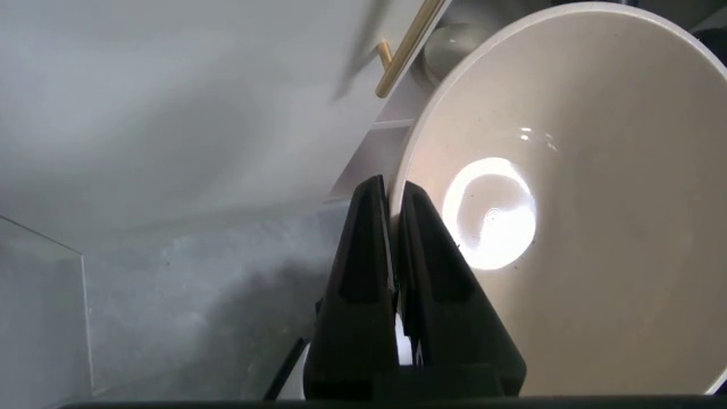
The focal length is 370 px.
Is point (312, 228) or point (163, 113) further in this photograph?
point (312, 228)

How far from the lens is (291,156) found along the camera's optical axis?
468mm

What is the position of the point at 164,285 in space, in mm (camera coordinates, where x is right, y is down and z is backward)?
(-377, 144, -699)

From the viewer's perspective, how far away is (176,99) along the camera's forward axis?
30.0 centimetres

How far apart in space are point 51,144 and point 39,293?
1.086ft

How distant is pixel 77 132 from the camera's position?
0.30m

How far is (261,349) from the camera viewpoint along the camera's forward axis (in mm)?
729

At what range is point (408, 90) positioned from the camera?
0.52m

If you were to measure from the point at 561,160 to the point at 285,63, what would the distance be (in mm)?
221

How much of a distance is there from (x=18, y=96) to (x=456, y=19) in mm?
553

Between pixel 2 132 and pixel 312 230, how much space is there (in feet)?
1.96

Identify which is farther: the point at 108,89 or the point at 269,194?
the point at 269,194

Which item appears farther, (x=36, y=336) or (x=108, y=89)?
(x=36, y=336)

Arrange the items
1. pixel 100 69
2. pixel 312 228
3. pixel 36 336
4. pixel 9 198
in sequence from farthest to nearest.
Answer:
pixel 312 228 → pixel 36 336 → pixel 9 198 → pixel 100 69

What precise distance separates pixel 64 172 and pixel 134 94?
13.8 cm

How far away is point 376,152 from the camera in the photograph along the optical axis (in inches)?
31.75

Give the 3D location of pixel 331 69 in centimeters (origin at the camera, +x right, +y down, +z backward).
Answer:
(-2.8, -12.3, -32.5)

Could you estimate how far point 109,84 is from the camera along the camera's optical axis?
0.26m

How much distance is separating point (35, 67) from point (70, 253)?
17.35 inches

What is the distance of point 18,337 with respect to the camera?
461 mm

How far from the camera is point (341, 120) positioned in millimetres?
421

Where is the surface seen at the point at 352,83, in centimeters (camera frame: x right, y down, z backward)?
(-1.0, -12.2, -35.7)

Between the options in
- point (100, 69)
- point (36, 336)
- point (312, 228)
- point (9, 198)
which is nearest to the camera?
point (100, 69)
